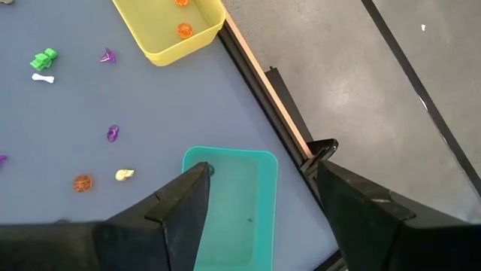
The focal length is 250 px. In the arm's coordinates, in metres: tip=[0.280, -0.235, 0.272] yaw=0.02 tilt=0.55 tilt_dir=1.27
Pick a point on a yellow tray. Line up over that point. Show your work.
Yellow tray: at (152, 17)
Where the gripper would land: (212, 174)
Error right in the picture: about -0.099 m
Error up in the picture: about 0.243 m
Picture right, in the arm's axes = (cos(yaw), sin(yaw)) = (cos(0.02), sin(0.02)) = (1.000, 0.020)
Picture up, in the arm's axes = (-sin(yaw), cos(yaw)) = (-0.020, 1.000)
Move = error right * picture right + error up * picture up = -0.099 * (1.000, 0.020) + 0.243 * (-0.020, 1.000) = (-0.104, 0.241) m
Target = tip + move = (0.280, -0.235) + (-0.104, 0.241) = (0.176, 0.006) m
Distance to move = sqrt((-0.104)^2 + 0.241^2) = 0.262 m
Lined up before the move (within 0.02 m)? 0.262 >= 0.02, so no
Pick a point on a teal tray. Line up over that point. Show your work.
Teal tray: at (237, 234)
Where the gripper would land: (212, 174)
Error right in the picture: about 0.042 m
Error up in the picture: about -0.091 m
Picture right, in the arm's axes = (cos(yaw), sin(yaw)) = (cos(0.02), sin(0.02)) = (1.000, 0.020)
Picture up, in the arm's axes = (-sin(yaw), cos(yaw)) = (-0.020, 1.000)
Move = error right * picture right + error up * picture up = 0.042 * (1.000, 0.020) + (-0.091) * (-0.020, 1.000) = (0.044, -0.090) m
Target = tip + move = (0.280, -0.235) + (0.044, -0.090) = (0.324, -0.325) m
Distance to move = sqrt(0.044^2 + (-0.090)^2) = 0.100 m
Lined up before the move (within 0.02 m)? 0.100 >= 0.02, so no
